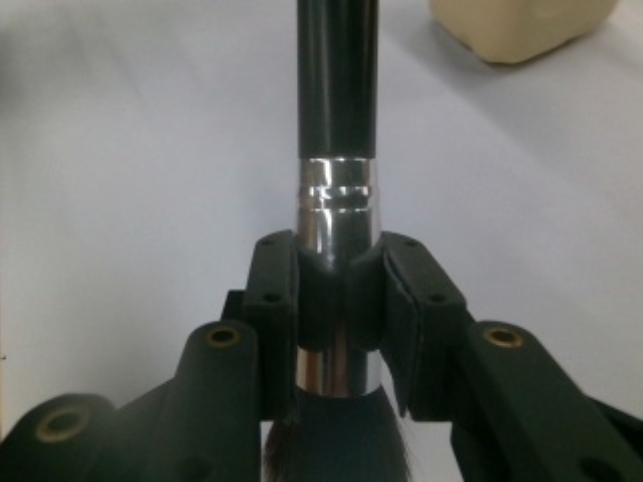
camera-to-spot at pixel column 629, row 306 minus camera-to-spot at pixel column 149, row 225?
about -2.3 inches
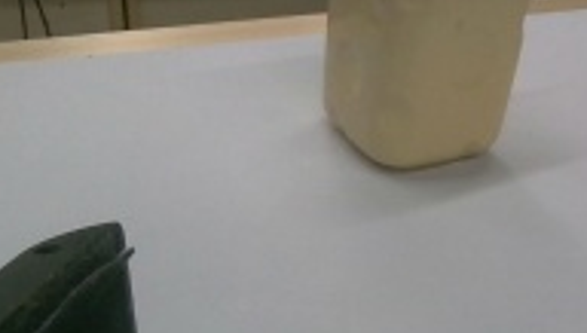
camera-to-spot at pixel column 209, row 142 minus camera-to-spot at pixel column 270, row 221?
about 2.3 inches
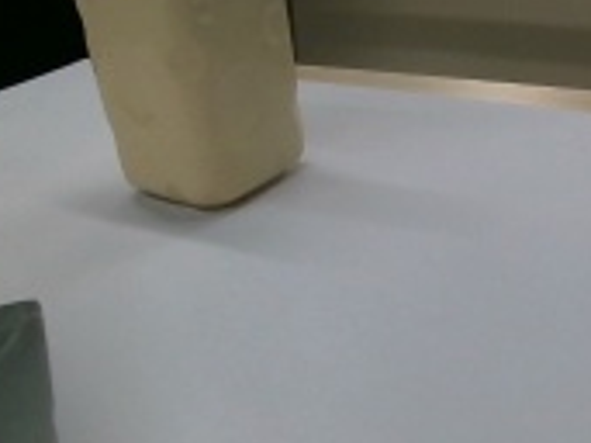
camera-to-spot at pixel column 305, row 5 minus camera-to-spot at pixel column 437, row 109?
about 53.4 inches
